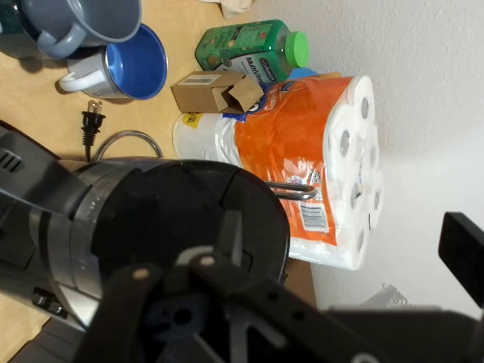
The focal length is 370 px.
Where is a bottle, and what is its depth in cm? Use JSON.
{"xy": [257, 49], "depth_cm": 60.6}
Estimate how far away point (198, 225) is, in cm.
24.8
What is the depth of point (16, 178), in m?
0.182
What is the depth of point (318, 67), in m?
0.826
